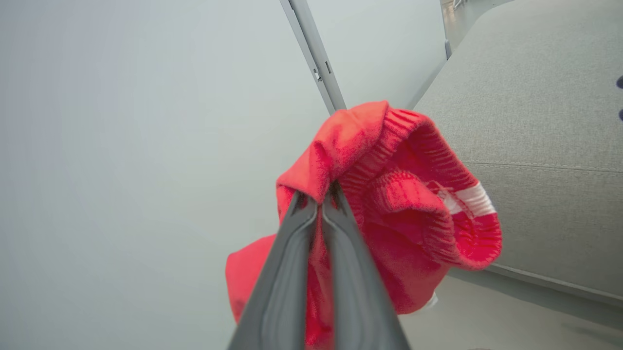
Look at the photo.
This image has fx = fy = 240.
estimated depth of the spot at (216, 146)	482 mm
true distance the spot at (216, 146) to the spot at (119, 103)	173 mm
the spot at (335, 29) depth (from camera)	702 mm
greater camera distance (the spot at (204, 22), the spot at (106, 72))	the spot at (204, 22)
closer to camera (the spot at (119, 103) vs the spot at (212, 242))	the spot at (119, 103)
